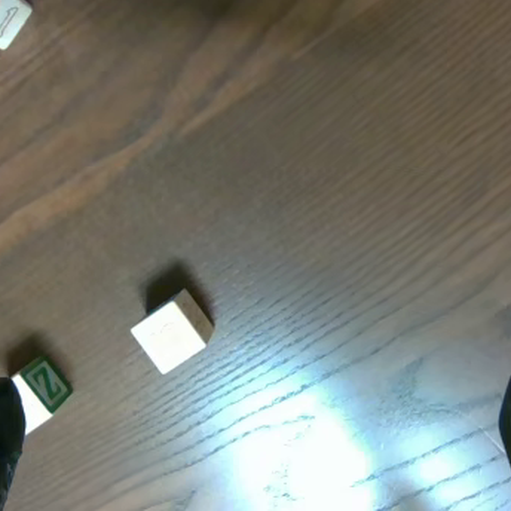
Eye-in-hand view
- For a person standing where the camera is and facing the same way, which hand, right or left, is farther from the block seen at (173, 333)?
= right
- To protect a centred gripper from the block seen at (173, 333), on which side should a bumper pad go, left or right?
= left
